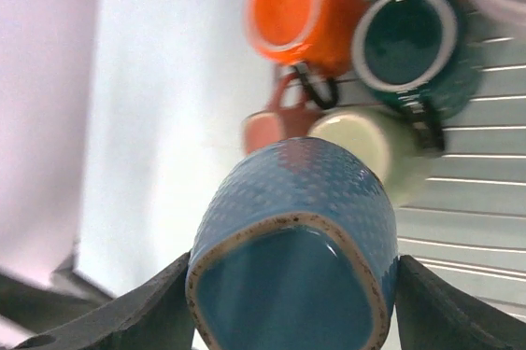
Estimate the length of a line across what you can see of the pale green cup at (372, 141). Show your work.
Real size ≈ 9.5 cm
Opposite edges: (334, 110), (423, 182)
Apparent size = √((423 − 334)² + (182 − 110)²) = 114 px
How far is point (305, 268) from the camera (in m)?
0.107
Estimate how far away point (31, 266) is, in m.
0.776
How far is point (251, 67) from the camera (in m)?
0.505
